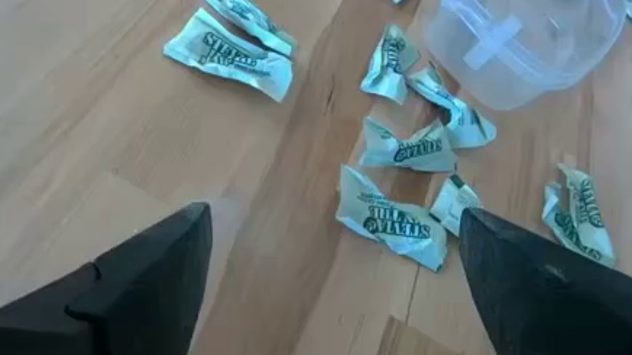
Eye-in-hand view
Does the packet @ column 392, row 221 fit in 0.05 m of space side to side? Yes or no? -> Yes.
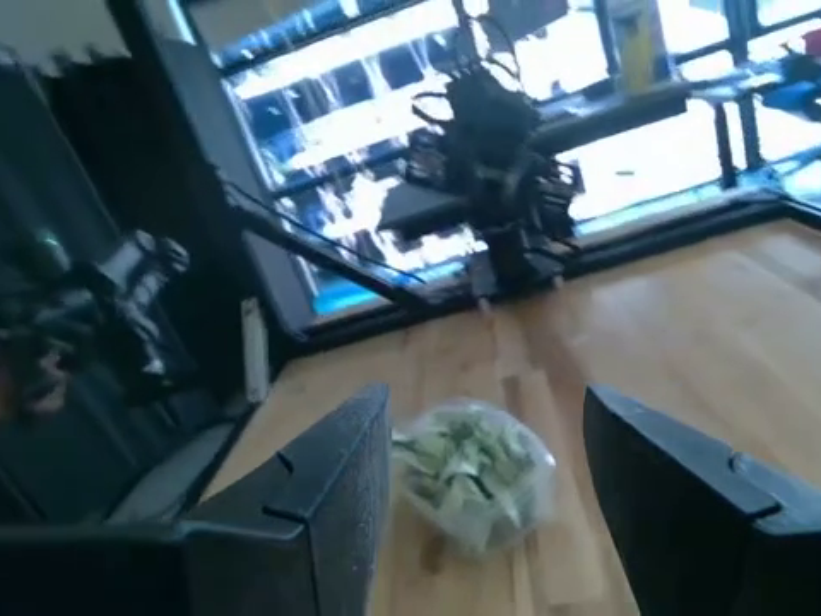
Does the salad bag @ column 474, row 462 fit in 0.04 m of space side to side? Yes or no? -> No.
